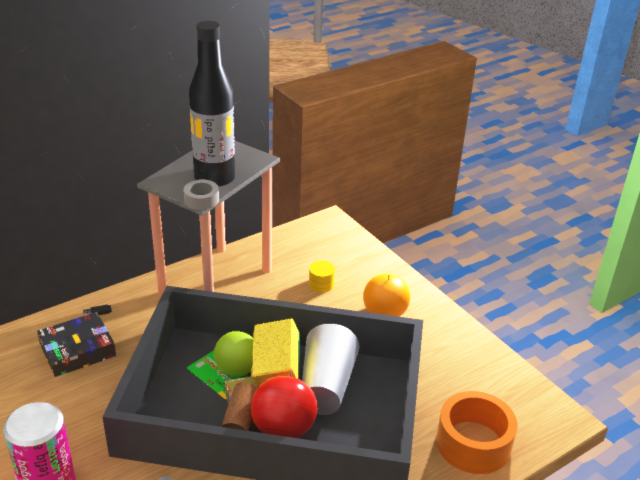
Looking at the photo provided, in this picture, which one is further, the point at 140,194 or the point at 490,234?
the point at 490,234

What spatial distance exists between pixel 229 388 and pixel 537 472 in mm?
419

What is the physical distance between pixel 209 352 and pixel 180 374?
0.059 m

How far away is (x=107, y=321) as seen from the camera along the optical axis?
1.284m

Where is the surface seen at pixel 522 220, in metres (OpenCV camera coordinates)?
(0.685, -0.066, 2.840)

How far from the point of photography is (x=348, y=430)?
3.687 feet

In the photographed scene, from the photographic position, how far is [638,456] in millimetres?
2037

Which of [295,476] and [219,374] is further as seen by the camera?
[219,374]

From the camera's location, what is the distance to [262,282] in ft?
4.509

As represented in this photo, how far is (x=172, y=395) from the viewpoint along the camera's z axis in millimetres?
1163

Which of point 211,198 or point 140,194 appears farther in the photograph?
point 140,194

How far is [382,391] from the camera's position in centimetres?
118.4

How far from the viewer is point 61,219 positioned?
60.52 inches

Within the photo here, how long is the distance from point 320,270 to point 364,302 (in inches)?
3.90

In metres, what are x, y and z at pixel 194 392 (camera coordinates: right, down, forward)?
(-0.175, 0.212, 1.169)

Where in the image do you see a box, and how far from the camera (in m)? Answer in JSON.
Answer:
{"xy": [76, 344], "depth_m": 1.201}

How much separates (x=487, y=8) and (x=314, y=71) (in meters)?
1.824

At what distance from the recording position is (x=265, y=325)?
3.828 feet
